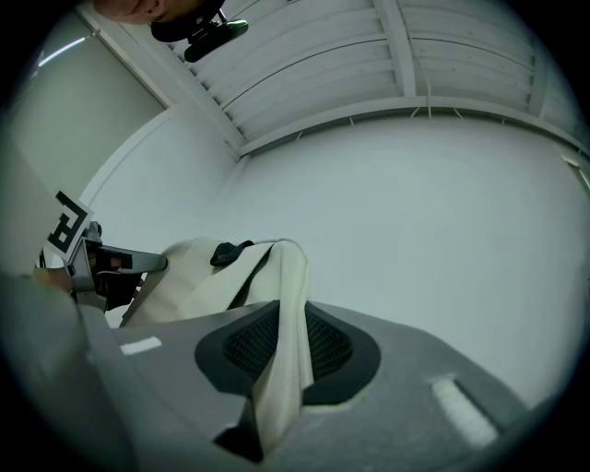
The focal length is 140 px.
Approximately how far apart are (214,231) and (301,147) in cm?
111.2

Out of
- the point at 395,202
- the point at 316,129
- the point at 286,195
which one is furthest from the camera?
the point at 316,129

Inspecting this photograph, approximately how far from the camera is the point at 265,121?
1.28m

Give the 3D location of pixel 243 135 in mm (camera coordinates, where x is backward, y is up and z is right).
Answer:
(-1467, 1244, -624)

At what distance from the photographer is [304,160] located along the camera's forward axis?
3.443 feet

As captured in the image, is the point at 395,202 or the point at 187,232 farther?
the point at 187,232

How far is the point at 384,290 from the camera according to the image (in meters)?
0.44

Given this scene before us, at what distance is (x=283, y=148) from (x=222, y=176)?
28.99 inches

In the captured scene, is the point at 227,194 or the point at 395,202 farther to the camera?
the point at 227,194

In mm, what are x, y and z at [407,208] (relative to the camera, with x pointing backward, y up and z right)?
(-529, 118, 518)

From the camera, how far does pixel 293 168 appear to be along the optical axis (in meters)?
1.06

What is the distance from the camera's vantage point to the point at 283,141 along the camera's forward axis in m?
1.41

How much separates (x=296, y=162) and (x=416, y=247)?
1025 millimetres

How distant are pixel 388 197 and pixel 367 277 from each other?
0.41 m

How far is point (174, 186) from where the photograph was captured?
0.95 meters

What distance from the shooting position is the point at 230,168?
149.4cm

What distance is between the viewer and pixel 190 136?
3.343 ft

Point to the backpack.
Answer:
(208,273)
